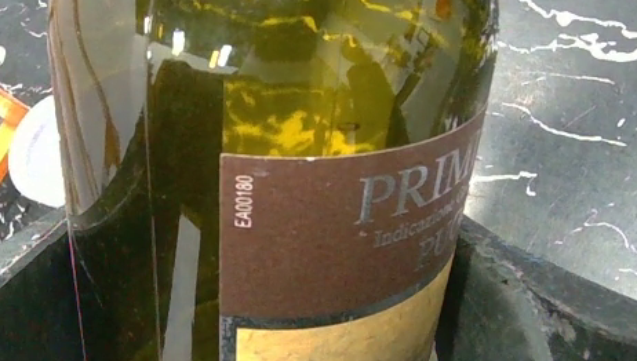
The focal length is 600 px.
- So which is further, point <79, 143> or point <462, 244>?
- Point <462, 244>
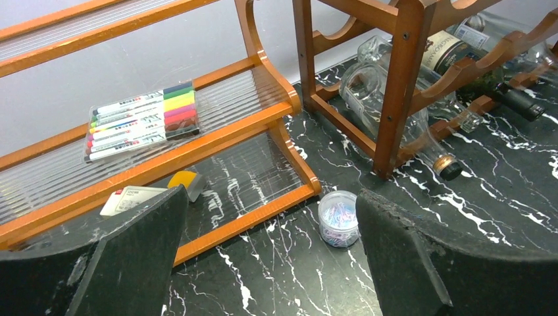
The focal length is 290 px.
- So which is further, point <345, 114> or point <164, 263>?
- Point <345, 114>
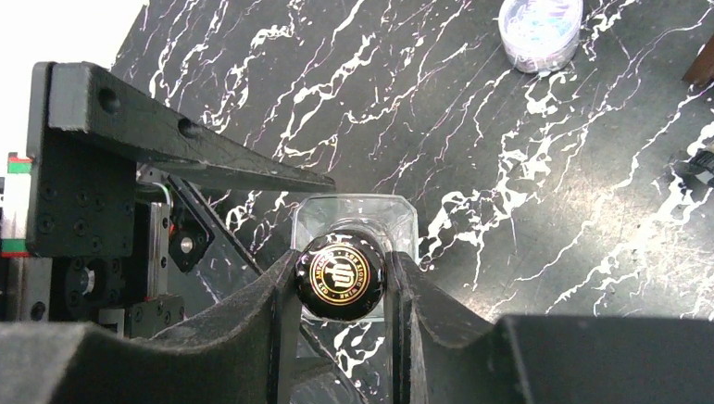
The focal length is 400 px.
- So which is further, point <224, 109> or point <623, 168>?
- Point <224, 109>
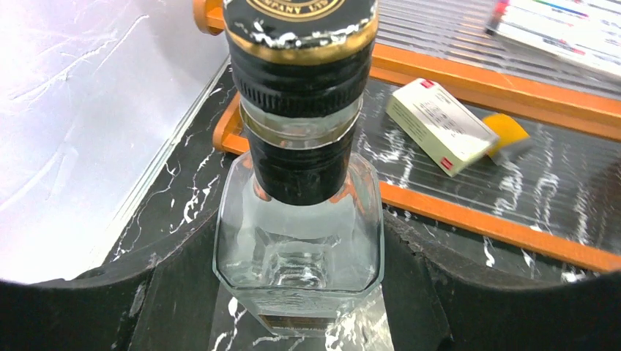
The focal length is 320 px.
- So which is further, point <584, 179> or point <32, 331>?
- Point <584, 179>
